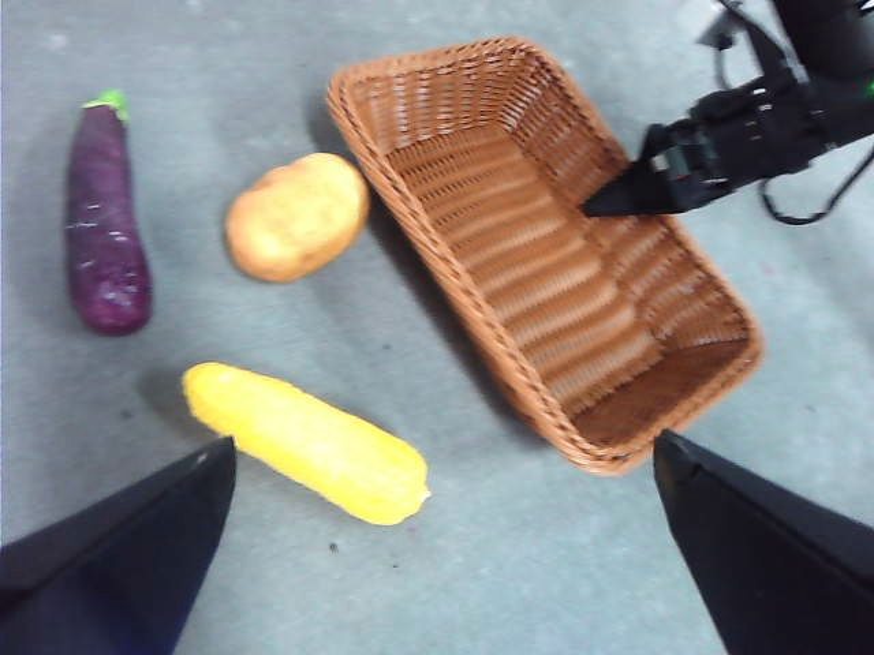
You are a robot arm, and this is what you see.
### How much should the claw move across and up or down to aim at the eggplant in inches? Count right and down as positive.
[-7.0, -0.5]

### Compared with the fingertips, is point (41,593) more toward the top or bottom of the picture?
bottom

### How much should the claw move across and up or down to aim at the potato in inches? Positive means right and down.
[-3.3, -0.4]

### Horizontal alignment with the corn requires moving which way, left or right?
left

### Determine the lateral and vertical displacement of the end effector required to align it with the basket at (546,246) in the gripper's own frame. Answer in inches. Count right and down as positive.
[+3.0, +1.4]

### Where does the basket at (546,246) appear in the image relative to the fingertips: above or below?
above

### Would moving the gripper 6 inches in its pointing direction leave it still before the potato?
yes

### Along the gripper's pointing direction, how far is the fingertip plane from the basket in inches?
13.8

